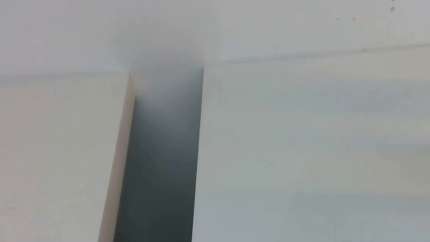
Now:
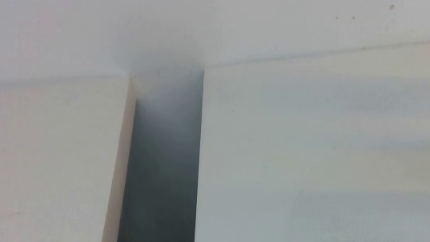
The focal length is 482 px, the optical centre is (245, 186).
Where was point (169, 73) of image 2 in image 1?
[168, 71]
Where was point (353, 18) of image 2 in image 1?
[354, 19]
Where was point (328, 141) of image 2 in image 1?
[327, 141]
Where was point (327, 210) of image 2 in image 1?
[325, 210]
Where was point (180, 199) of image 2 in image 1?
[178, 198]
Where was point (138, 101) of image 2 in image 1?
[137, 99]
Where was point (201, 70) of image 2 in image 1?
[201, 69]
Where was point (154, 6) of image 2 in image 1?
[155, 4]
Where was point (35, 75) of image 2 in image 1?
[34, 71]
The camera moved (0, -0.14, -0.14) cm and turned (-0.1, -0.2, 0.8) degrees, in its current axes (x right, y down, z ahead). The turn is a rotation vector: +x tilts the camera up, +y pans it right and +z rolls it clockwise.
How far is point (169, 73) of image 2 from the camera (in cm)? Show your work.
Same point in image 1: (168, 71)
Lens distortion: small
Corrected for the turn = (168, 71) rotated by (0.1, 0.2, -0.8) degrees = (168, 71)
Shift in y = 71 − 73 = -2 px, too small to triangulate
Estimated depth ≈ 59.0 cm
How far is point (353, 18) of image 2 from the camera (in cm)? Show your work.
Same point in image 1: (354, 19)
Lens distortion: small
Corrected for the turn = (354, 19) rotated by (0.1, 0.2, -0.8) degrees = (353, 16)
Shift in y = 16 − 18 = -2 px, too small to triangulate
Estimated depth ≈ 56.8 cm
